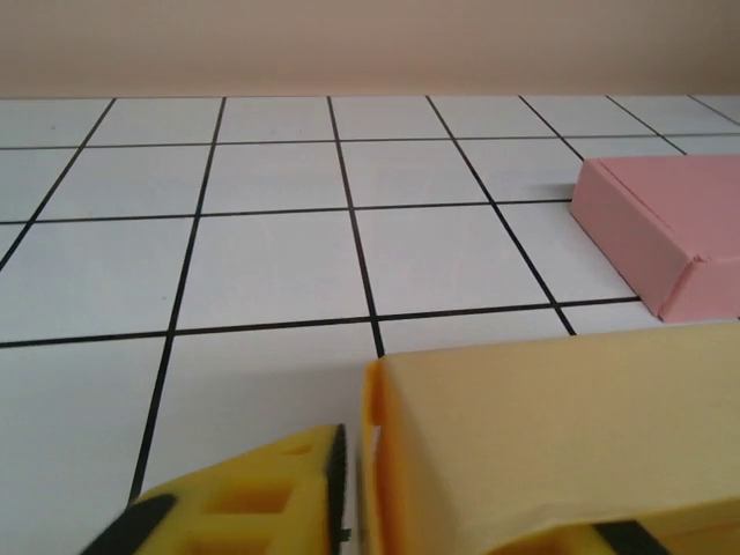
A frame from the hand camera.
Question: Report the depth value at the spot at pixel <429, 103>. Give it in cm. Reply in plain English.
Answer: In camera coordinates, the spot at pixel <429, 103> has a depth of 44.9 cm.

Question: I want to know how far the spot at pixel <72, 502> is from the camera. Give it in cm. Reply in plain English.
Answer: The spot at pixel <72, 502> is at a depth of 16.1 cm.

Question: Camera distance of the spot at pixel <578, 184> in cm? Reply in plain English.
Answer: As far as I can tell, the spot at pixel <578, 184> is 29.9 cm from the camera.

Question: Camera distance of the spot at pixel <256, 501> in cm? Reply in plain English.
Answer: The z-distance from the camera to the spot at pixel <256, 501> is 7.2 cm.

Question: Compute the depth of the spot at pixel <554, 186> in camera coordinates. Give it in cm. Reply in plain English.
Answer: Seen from the camera, the spot at pixel <554, 186> lies at a depth of 34.0 cm.

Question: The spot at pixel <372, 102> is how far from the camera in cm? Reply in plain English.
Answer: In camera coordinates, the spot at pixel <372, 102> has a depth of 44.2 cm.

